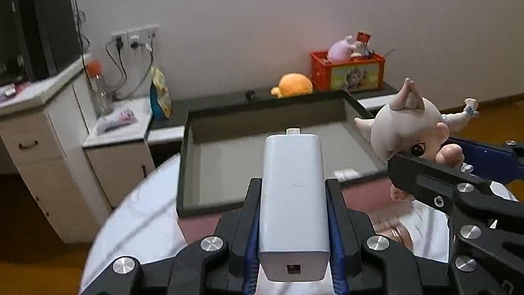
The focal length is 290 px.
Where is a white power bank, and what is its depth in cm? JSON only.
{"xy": [293, 231], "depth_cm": 8.4}
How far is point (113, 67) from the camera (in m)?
1.232
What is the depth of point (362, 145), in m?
0.450
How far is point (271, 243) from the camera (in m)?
0.082
